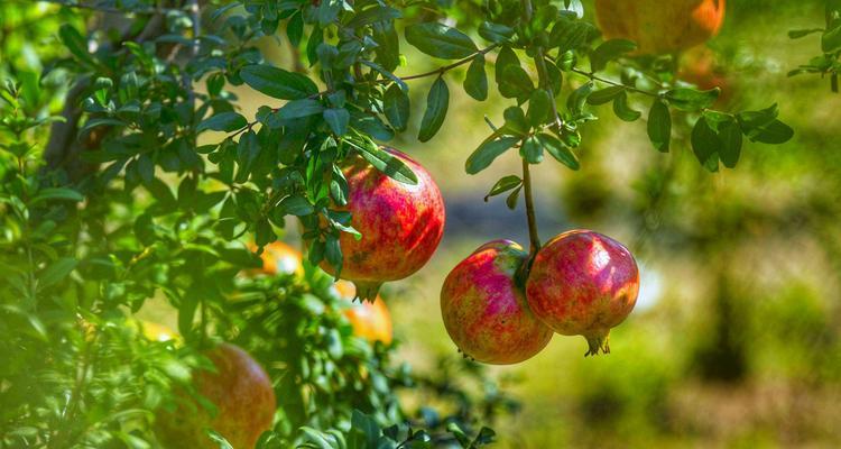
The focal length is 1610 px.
> What's the camera depth reading for the ripe red pomegranate at [388, 225], in inches?
around 41 in
> Before I go further, how long is the green leaf at [278, 82], in inches?
around 2 in
> From the image, estimate how long the ripe red pomegranate at [388, 225] really is. Answer in inches.
around 4 in
> How far off is the fruit stem at [530, 211] from the green leaf at [278, 82], in inches?
around 7 in
> Before I go further, how long is the fruit stem at [530, 211], in inches?
around 3 in
